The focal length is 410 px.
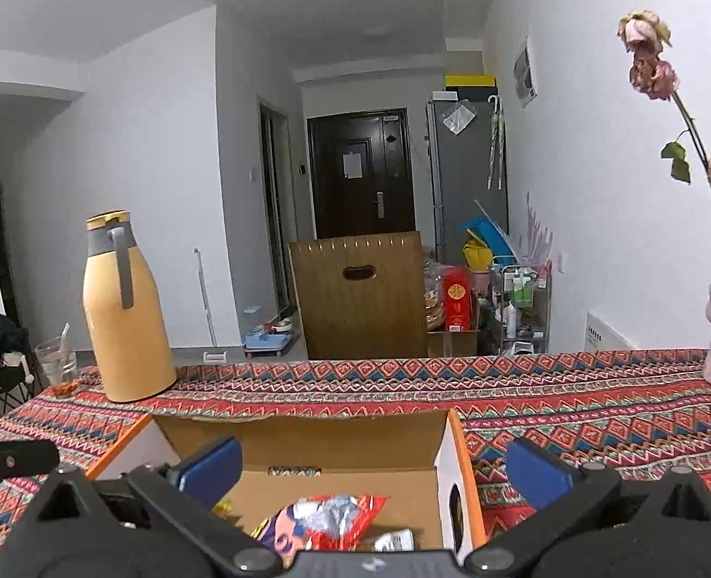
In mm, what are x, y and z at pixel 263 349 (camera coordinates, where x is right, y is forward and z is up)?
(-652, 2808, -417)

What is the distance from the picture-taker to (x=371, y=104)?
447.5cm

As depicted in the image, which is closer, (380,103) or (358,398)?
(358,398)

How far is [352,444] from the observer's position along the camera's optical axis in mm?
369

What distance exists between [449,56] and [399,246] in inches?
118.26

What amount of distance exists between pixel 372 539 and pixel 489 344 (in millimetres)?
1887

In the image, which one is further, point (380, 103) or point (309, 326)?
point (380, 103)

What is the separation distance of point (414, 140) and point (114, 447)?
15.462 ft

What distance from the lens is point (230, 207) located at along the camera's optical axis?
9.324 feet

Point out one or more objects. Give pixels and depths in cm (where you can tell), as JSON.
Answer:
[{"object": "red bag", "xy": [331, 518], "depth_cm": 25.9}, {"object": "box", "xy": [451, 475]}]

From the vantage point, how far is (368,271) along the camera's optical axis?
121.1 centimetres

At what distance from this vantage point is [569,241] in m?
1.582

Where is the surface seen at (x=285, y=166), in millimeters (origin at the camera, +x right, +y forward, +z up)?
(-729, 4041, 1284)

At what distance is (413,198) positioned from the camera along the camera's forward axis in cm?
470.7

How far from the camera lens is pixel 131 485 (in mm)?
73

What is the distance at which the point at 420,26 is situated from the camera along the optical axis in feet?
10.656

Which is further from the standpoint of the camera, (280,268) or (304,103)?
(304,103)

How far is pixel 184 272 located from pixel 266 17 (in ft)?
7.481
